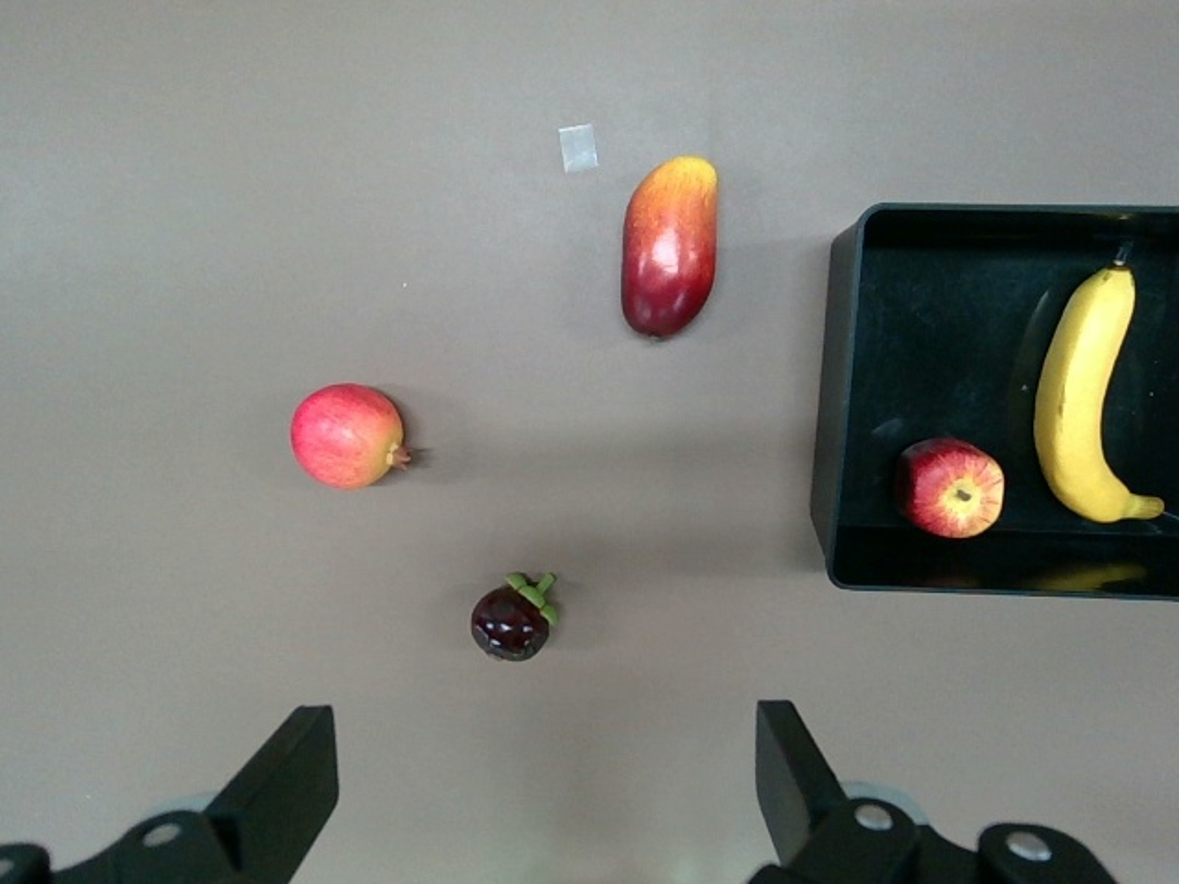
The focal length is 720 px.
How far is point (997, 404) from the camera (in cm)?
53.4
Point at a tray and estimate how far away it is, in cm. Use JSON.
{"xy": [846, 387], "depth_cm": 45.3}
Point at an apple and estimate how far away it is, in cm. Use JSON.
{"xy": [951, 487], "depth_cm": 48.5}
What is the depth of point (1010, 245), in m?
0.504
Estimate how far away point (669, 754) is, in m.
0.617
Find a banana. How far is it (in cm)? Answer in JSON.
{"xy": [1084, 391], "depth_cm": 49.1}
